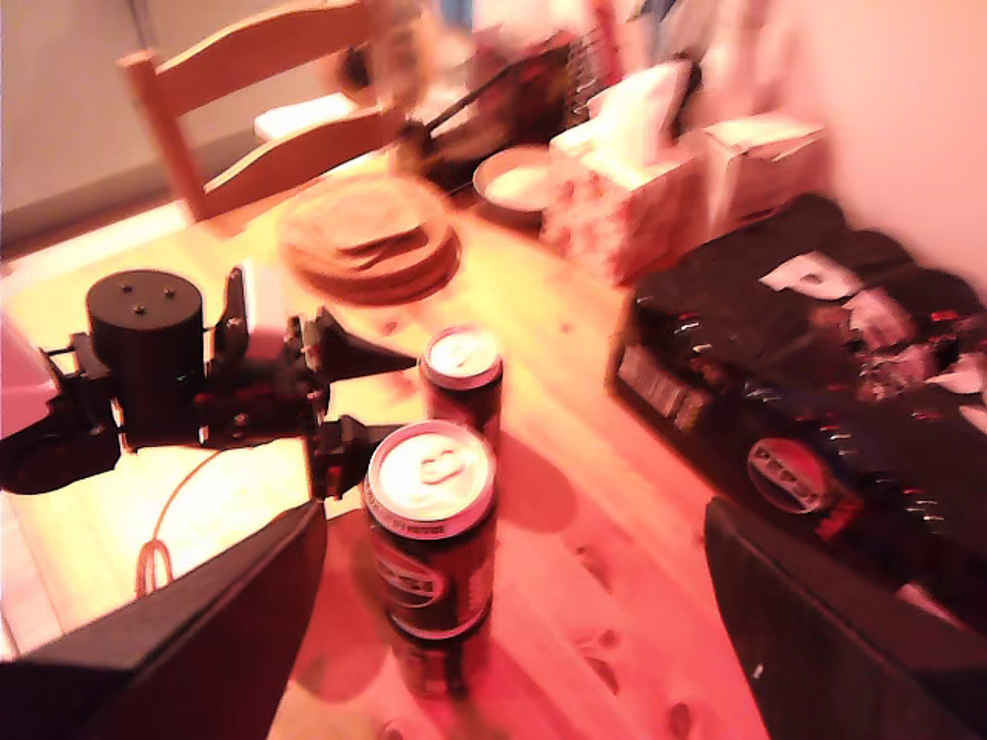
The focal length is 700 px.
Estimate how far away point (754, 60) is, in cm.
67.8
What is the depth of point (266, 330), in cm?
41.7
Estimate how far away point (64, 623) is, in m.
0.493
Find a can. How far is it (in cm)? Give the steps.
Pixel: (460, 366)
Opposite edges: (426, 384), (502, 388)
Size in pixels = sqrt((502 - 426)^2 + (388 - 384)^2) = 76 px
Real size: about 5.7 cm
Depth = focal length * real size / size in pixels = 700 * 5.7 / 76 = 52.5 cm
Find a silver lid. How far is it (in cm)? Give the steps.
Pixel: (429, 477)
Opposite edges: (366, 480), (492, 480)
Size in pixels = 492 - 366 = 126 px
Real size: about 5.9 cm
Depth = focal length * real size / size in pixels = 700 * 5.9 / 126 = 32.8 cm
